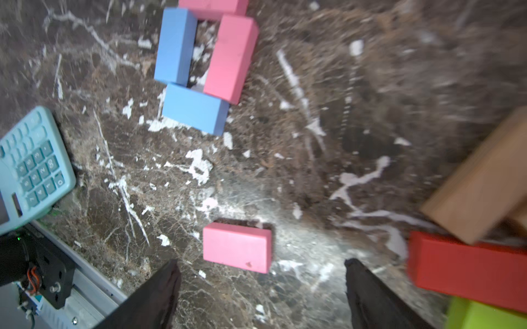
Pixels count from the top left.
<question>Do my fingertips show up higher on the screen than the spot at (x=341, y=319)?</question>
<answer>yes</answer>
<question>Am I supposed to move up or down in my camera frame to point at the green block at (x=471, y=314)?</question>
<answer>down</answer>
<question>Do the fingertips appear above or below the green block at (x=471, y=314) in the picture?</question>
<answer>above</answer>
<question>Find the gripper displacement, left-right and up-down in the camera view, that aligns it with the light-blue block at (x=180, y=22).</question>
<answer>2.9 inches to the left; 4.7 inches up</answer>
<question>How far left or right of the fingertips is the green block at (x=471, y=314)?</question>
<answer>4.8 inches to the right</answer>
